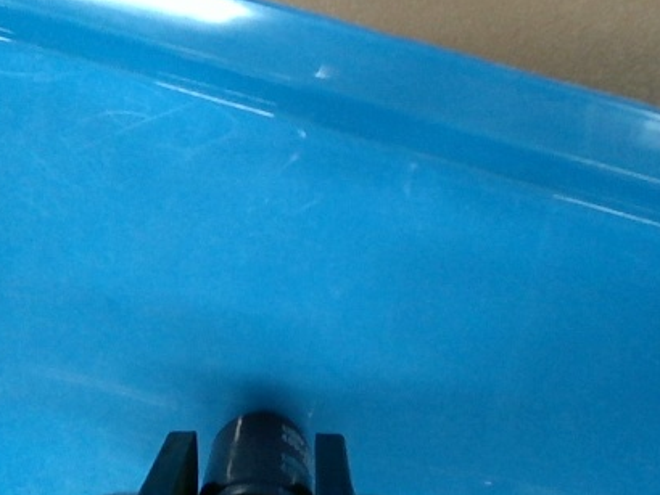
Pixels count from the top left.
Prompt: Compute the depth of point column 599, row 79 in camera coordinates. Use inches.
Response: 5.9 in

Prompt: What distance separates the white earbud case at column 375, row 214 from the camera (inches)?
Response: I can't see the white earbud case here.

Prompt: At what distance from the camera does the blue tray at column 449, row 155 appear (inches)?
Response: 6.1 in

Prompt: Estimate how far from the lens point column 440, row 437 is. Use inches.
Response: 7.0 in

